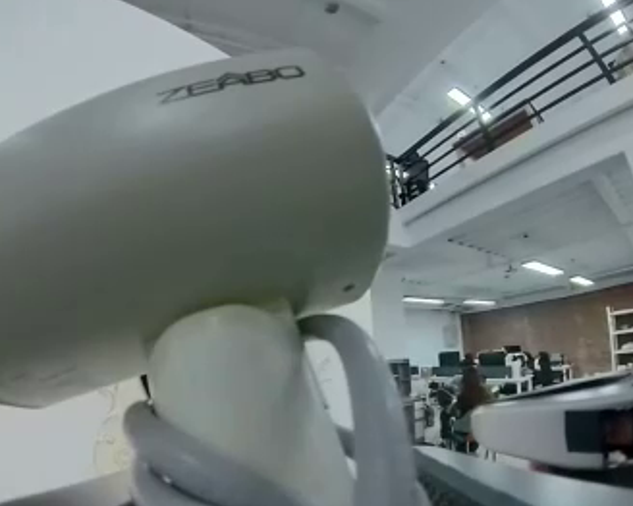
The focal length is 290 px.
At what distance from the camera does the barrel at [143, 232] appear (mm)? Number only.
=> 69
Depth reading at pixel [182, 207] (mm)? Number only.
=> 71
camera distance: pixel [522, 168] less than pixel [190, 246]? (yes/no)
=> no
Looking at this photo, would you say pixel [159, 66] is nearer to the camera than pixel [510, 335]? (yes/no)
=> yes
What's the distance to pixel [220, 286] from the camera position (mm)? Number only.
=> 81
